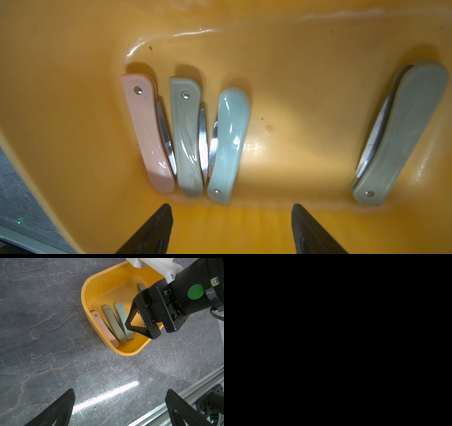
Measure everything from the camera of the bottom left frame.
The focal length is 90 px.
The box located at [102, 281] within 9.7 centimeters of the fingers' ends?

No

